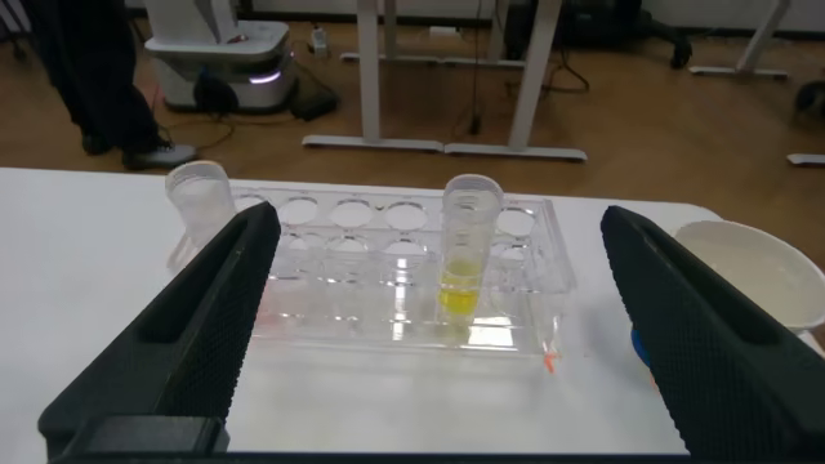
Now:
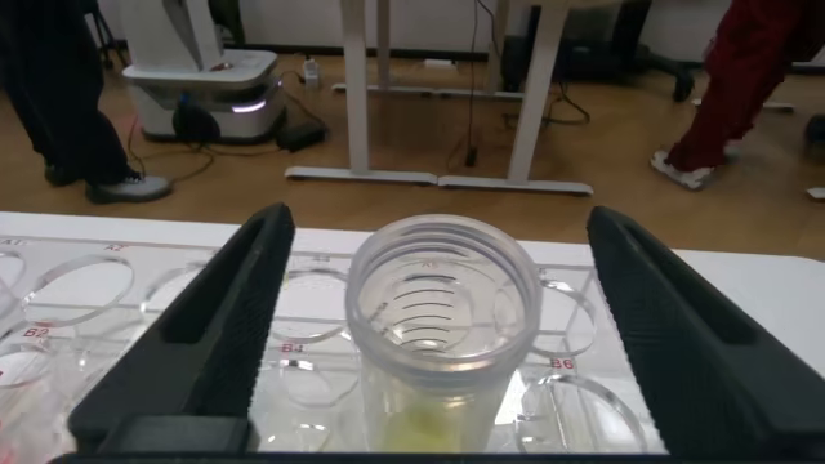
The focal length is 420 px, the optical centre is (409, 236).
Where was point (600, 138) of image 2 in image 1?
[597, 106]
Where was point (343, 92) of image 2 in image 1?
[354, 62]
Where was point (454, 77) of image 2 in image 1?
[458, 45]
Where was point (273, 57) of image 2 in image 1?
[286, 28]
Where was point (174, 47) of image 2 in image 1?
[194, 20]
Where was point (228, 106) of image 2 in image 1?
[246, 77]
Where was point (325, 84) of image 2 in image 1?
[333, 53]
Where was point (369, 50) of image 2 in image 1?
[379, 19]
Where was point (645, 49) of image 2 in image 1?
[647, 15]
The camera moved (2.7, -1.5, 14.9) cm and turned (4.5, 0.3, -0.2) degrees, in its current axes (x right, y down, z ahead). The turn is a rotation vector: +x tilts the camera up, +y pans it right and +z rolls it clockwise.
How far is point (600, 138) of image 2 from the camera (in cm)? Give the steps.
In image 1: (597, 106)
Lens distortion: small
With the camera's turn undone = (597, 106) rotated by (-4.5, -0.3, 0.2) degrees = (591, 142)
Shift in x = 591 - 600 = -9 px, too small to triangulate
Depth by eye ≈ 198.8 cm
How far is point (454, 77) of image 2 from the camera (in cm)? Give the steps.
In image 1: (458, 45)
Lens distortion: small
With the camera's turn undone = (458, 45) rotated by (-4.5, -0.3, 0.2) degrees = (455, 84)
Shift in y = 84 - 77 = 7 px, too small to triangulate
Depth by eye ≈ 261.6 cm
